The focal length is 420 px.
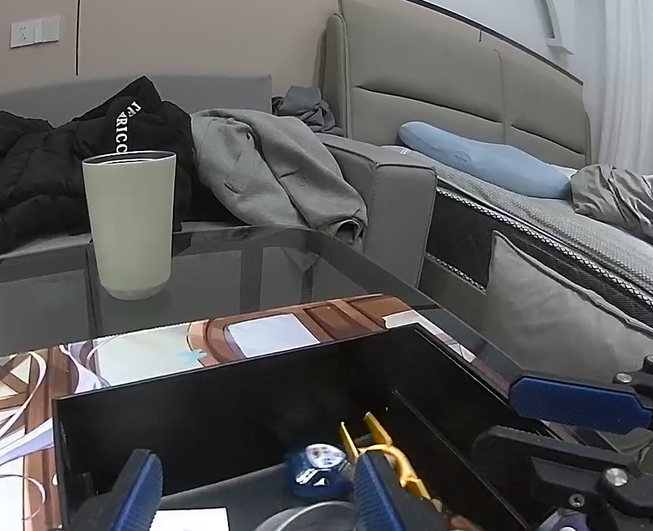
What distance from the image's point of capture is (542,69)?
2.002m

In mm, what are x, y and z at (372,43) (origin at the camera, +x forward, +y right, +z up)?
(1431, 199, 841)

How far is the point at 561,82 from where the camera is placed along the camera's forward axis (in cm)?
203.9

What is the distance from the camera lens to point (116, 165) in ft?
1.001

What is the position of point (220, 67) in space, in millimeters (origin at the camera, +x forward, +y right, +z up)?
(1341, -337, 712)

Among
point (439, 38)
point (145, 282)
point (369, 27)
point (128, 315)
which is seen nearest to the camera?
point (128, 315)

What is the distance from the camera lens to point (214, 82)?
1.282 metres

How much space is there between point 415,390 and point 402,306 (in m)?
0.200

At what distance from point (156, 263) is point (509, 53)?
2.205 metres

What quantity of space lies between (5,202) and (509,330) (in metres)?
0.961

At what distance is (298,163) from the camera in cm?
92.7

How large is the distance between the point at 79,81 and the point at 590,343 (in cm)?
147.0

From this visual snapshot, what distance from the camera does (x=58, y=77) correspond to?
110.2 centimetres

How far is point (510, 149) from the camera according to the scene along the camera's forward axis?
5.203ft

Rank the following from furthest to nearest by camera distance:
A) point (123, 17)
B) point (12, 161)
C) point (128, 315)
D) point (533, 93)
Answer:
point (533, 93) > point (123, 17) > point (12, 161) > point (128, 315)

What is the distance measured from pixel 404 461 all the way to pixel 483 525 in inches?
2.05

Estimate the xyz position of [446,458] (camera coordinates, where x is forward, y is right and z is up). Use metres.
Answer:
(0.186, 0.062, -0.091)

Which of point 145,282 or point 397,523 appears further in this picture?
point 145,282

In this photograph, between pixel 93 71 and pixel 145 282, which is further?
pixel 93 71

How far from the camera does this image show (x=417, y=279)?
1076 mm

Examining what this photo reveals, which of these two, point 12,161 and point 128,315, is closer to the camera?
point 128,315

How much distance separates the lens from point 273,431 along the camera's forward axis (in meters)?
0.185

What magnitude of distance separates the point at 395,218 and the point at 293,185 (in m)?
0.242
